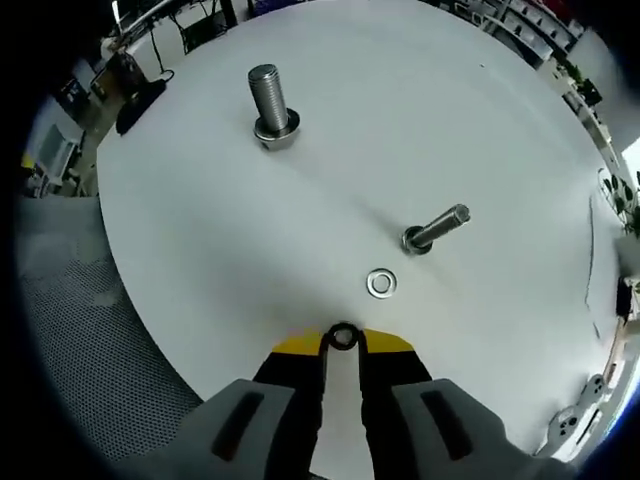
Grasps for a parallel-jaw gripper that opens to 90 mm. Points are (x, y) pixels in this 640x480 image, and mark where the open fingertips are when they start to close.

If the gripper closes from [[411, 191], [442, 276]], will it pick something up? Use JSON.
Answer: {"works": true}

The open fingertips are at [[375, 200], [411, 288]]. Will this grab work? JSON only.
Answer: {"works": false, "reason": "misses"}

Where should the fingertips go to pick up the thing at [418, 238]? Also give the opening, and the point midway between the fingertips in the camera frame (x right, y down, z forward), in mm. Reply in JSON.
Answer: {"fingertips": [[418, 206], [447, 256]], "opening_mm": 32, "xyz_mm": [56, -5, 108]}

